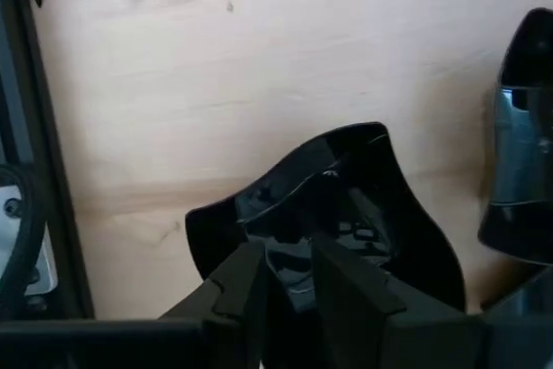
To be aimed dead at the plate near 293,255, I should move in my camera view down.
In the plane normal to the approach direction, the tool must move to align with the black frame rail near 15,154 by 116 millimeters left and 19 millimeters up.
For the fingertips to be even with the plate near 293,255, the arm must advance 18 millimeters.
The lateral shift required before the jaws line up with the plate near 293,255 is 6 millimeters right.
